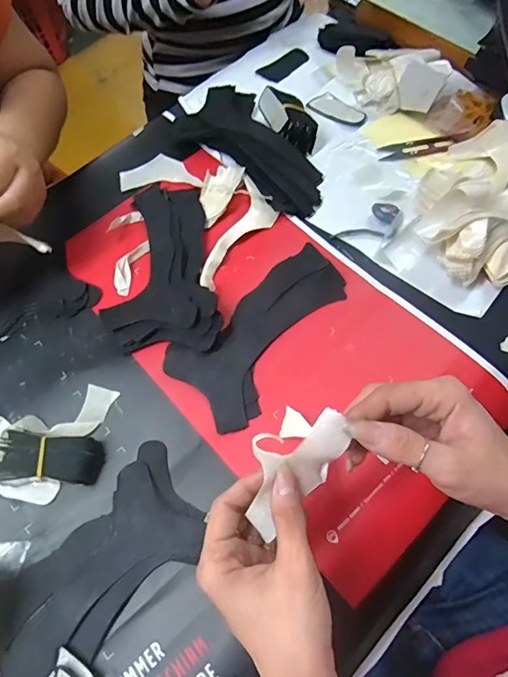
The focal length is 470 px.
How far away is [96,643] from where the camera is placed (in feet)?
1.16

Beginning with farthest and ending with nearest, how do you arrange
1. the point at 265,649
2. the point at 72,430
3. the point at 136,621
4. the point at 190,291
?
the point at 190,291 > the point at 72,430 > the point at 136,621 > the point at 265,649

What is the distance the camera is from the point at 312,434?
280 millimetres

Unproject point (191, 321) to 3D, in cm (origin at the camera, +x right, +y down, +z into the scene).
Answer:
(-5.9, -1.6, 44.1)

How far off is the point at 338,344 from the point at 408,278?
0.358 ft

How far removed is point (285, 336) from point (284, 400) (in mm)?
65

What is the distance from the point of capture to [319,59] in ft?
1.99

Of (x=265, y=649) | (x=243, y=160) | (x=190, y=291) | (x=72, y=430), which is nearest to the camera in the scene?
(x=265, y=649)

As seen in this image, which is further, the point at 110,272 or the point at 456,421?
the point at 110,272

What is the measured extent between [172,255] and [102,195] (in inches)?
4.96

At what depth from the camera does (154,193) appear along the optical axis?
0.51 metres

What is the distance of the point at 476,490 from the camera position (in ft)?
0.86

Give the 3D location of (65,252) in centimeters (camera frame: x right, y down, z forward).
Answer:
(-20.3, -9.3, 50.0)

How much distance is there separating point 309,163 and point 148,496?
392 millimetres

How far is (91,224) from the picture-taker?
0.52m

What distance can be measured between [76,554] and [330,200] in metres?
0.43

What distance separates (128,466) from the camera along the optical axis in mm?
406

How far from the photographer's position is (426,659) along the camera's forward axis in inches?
15.72

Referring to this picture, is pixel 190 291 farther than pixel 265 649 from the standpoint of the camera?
Yes

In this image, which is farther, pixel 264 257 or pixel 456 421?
pixel 264 257

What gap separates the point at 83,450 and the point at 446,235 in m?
0.38

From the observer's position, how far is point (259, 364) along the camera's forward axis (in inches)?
17.26

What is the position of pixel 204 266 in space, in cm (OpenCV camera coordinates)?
(-5.2, -7.5, 48.1)
